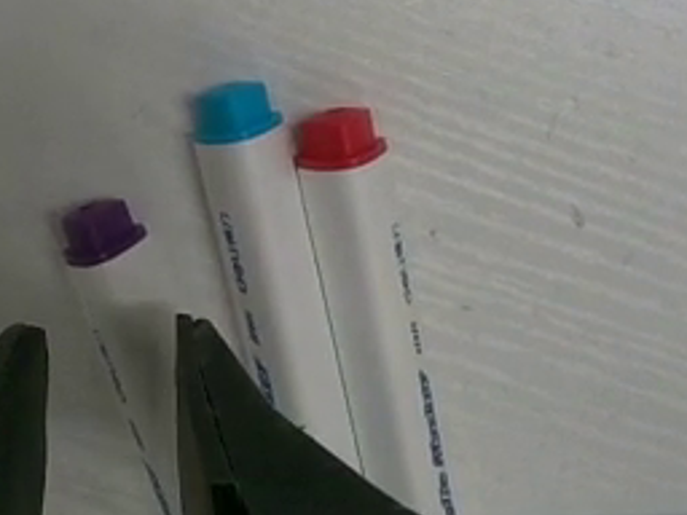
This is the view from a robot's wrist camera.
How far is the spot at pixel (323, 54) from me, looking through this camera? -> Somewhere near 153 millimetres.
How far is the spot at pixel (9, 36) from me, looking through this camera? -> Somewhere near 147 millimetres.
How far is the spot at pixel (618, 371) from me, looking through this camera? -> Somewhere near 172 millimetres.
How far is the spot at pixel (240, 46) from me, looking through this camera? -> Somewhere near 151 millimetres.
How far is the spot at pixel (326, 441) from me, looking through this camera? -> Somewhere near 164 millimetres.
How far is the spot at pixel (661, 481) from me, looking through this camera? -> Somewhere near 178 millimetres.
